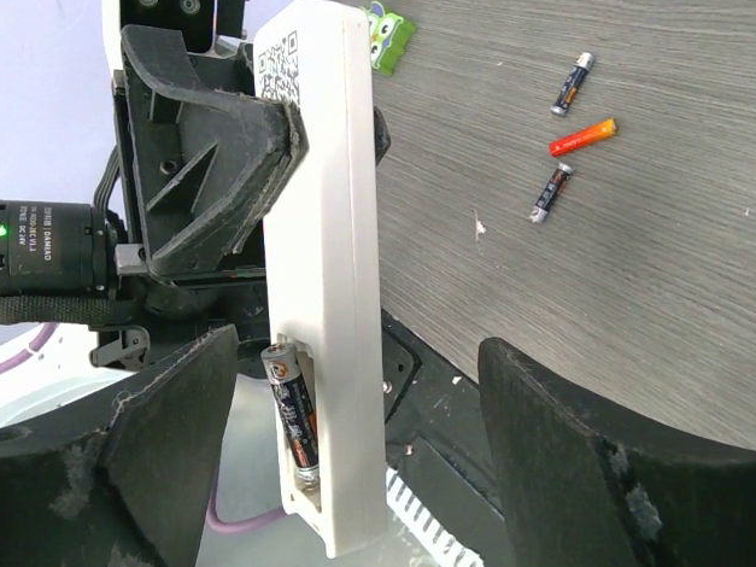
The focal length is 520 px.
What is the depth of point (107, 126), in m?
0.571
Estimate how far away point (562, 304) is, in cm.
34.4
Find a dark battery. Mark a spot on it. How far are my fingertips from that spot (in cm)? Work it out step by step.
Where the fingertips would meet: at (355, 346), depth ≈ 14.9 cm
Dark battery: at (581, 69), depth ≈ 34.4 cm
Forward = object depth - fingertip depth = 34.4 - 14.9 = 19.5 cm
Right of the fingertips ≈ 14.6 cm
Down from the fingertips ≈ -16.2 cm
Straight-line distance = sqrt(forward^2 + right^2 + down^2) = sqrt(19.5^2 + 14.6^2 + (-16.2)^2) = 29.3 cm
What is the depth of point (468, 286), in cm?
39.6
